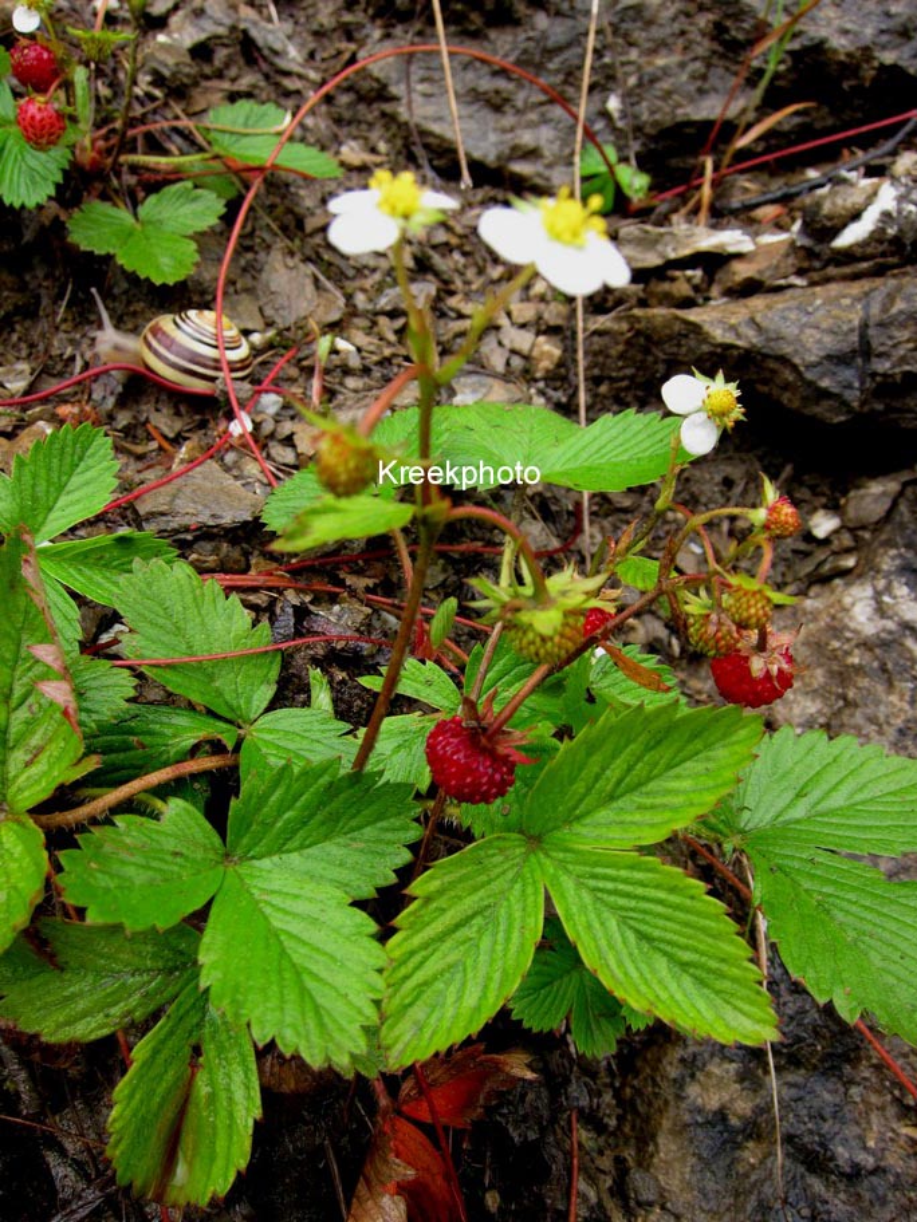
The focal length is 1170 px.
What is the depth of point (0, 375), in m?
0.232
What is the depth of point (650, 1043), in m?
0.183
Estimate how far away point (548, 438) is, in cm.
20.3
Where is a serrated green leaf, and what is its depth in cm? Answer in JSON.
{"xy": [641, 775], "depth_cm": 14.3}
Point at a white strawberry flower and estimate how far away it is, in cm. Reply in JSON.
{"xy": [558, 243], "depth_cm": 11.5}
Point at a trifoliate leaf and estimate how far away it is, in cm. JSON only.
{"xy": [656, 941], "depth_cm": 13.9}
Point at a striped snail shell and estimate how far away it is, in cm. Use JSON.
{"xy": [193, 349], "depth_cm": 22.8}
